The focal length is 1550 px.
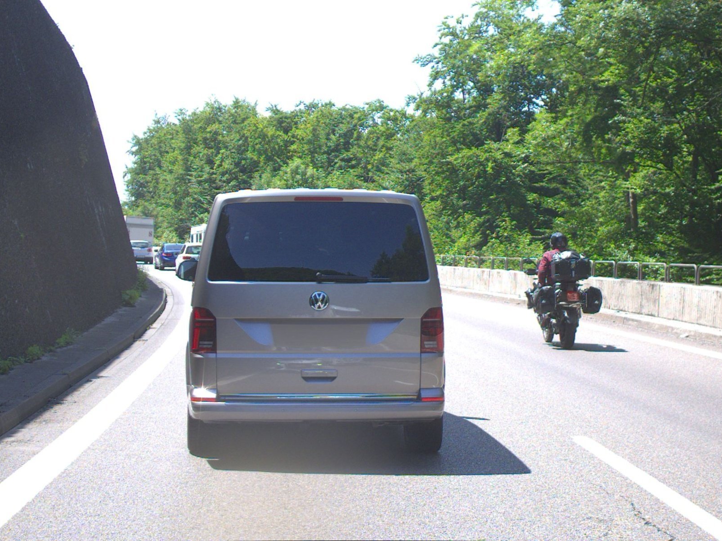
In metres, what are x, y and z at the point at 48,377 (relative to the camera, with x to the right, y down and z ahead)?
(-3.32, 1.12, 16.39)

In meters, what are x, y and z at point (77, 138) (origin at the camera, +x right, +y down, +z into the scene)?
(-5.36, -2.49, 29.22)

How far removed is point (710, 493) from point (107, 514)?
12.7 ft

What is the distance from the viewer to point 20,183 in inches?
796

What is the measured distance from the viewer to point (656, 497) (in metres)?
9.80

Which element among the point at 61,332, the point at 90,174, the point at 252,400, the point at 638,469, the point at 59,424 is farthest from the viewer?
the point at 90,174

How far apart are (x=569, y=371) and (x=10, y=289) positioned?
7029mm

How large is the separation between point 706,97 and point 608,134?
5613mm

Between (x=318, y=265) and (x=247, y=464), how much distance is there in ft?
5.40

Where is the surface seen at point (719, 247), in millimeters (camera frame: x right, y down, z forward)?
(11382, -736, 49104)

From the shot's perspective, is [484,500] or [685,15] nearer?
[484,500]

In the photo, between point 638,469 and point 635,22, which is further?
point 635,22

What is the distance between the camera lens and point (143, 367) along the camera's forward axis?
19.3m

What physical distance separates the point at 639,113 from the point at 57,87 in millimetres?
26847

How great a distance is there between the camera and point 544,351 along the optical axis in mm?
23243

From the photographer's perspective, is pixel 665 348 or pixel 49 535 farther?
pixel 665 348

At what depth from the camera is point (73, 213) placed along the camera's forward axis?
25.5 meters

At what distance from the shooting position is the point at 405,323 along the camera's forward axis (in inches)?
407

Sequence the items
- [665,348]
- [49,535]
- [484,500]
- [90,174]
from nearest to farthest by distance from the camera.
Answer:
[49,535]
[484,500]
[665,348]
[90,174]

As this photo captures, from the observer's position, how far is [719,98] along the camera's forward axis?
53280 millimetres

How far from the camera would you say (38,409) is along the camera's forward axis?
13.8 m

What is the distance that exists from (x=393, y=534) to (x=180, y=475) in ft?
7.98

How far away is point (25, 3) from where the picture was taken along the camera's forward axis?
87.2 feet
